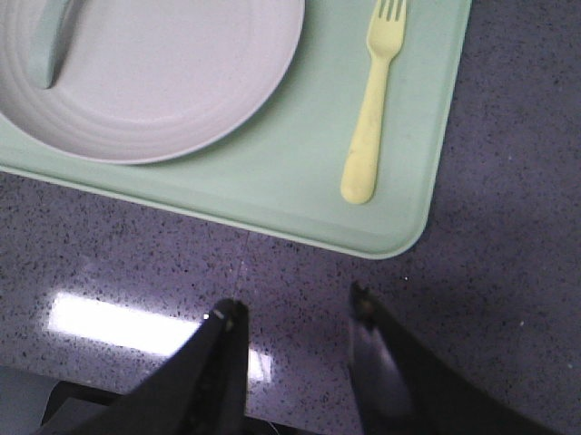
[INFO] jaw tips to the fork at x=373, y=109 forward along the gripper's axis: 21.6 cm.
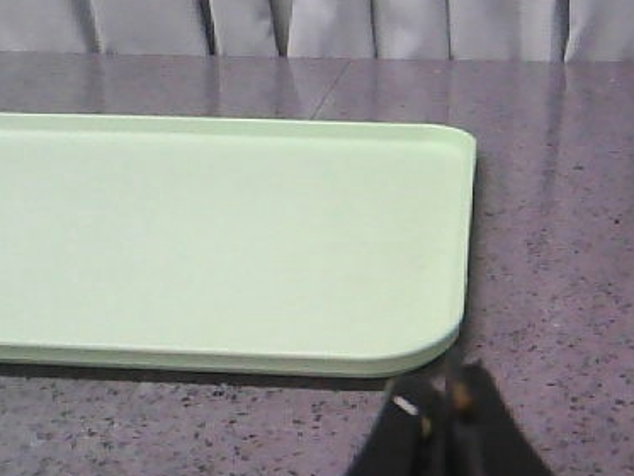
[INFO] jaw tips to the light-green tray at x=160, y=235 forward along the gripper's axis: 26.8 cm.
